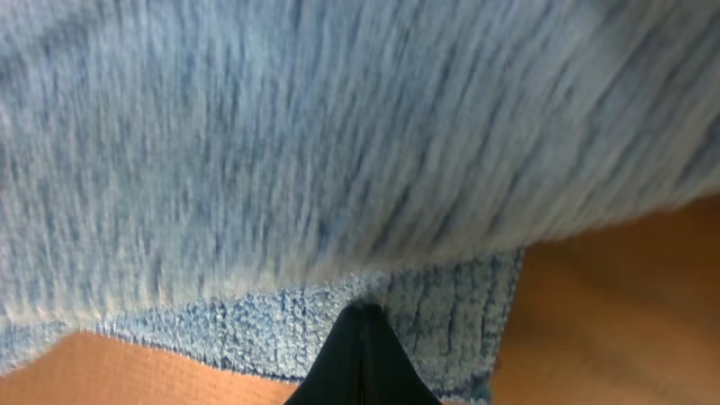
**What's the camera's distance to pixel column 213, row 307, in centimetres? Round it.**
10 centimetres

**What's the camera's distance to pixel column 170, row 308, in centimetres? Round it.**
10 centimetres

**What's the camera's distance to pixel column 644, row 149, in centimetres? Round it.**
7 centimetres

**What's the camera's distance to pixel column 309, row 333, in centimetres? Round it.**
10 centimetres

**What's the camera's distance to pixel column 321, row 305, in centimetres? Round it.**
10 centimetres

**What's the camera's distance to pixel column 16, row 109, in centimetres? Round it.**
9 centimetres

